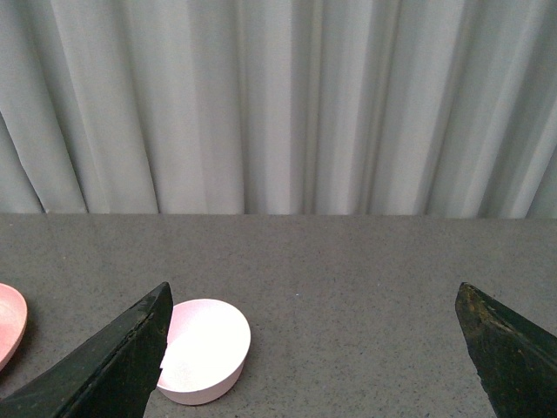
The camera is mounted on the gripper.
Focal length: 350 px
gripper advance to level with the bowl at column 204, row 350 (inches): 8.2
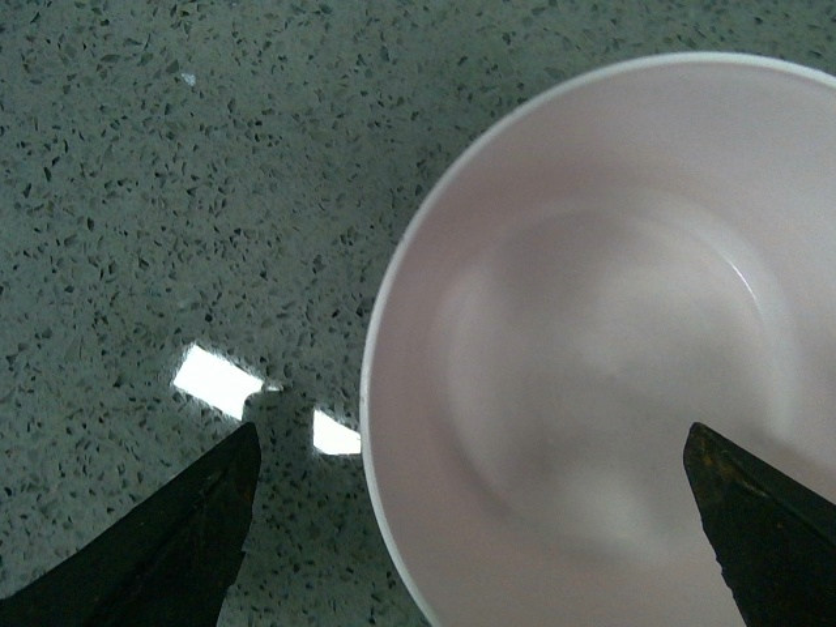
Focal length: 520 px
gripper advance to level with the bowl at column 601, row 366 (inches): 1.3
